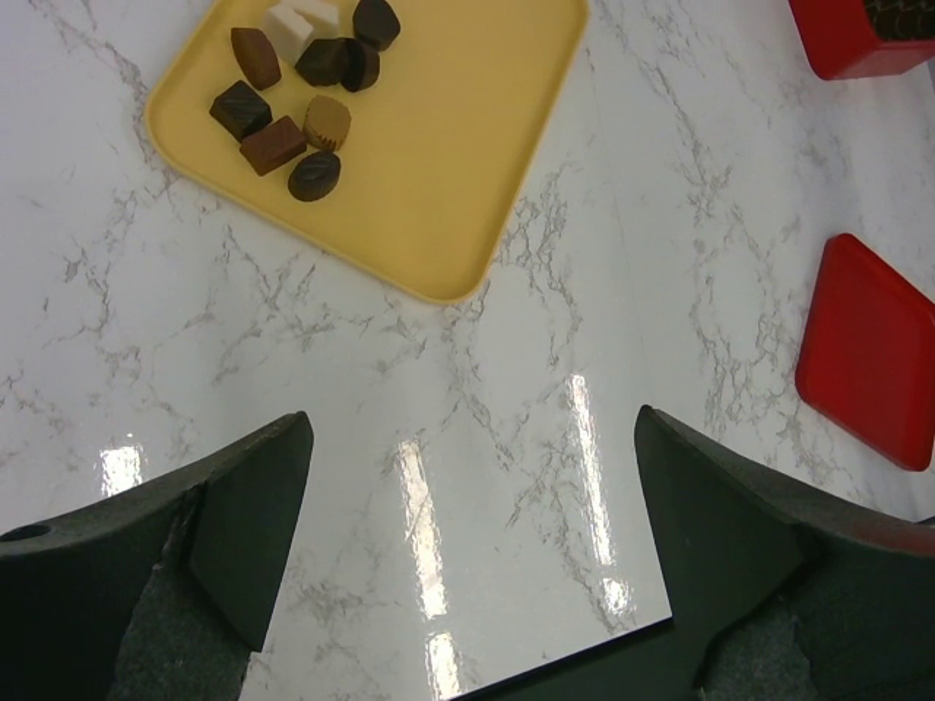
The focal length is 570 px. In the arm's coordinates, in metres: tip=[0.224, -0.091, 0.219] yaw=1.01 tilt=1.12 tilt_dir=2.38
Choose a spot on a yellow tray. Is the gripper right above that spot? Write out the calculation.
Yellow tray: at (436, 154)
Spot straight below the gripper: (335, 450)
Offset right in the picture ~ 0.057 m
Offset up in the picture ~ 0.202 m
Picture right, in the arm's axes = (cos(yaw), sin(yaw)) = (cos(1.01), sin(1.01)) = (0.532, 0.847)
Picture up, in the arm's axes = (-sin(yaw), cos(yaw)) = (-0.847, 0.532)
Move = offset right * picture right + offset up * picture up = 0.057 * (0.532, 0.847) + 0.202 * (-0.847, 0.532) = (-0.141, 0.156) m
New position = tip + move = (0.224, -0.091) + (-0.141, 0.156) = (0.083, 0.065) m
Length of the move = sqrt((-0.141)**2 + 0.156**2) = 0.210 m
Lined up (within 0.02 m)? 0.210 >= 0.02, so no
